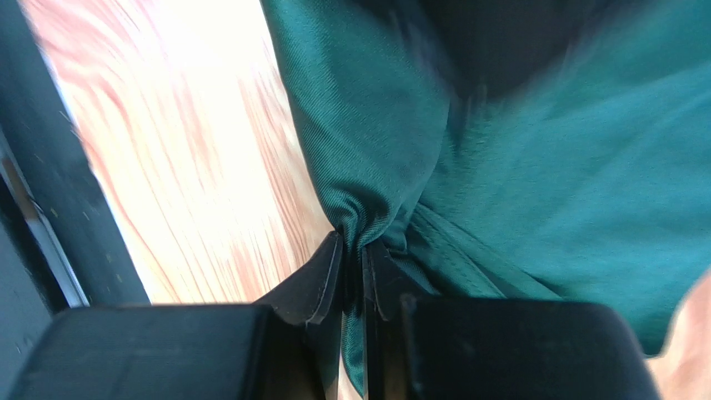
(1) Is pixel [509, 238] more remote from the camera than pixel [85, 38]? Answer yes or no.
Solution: Yes.
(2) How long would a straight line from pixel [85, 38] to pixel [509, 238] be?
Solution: 18.9 centimetres.
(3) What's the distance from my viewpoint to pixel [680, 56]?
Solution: 15.2 centimetres.
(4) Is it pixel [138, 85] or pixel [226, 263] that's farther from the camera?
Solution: Pixel [226, 263].
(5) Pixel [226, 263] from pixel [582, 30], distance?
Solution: 17.8 centimetres.
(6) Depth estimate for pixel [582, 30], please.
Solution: 14.4 centimetres.
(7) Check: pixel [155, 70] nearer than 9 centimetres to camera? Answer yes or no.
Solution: No.
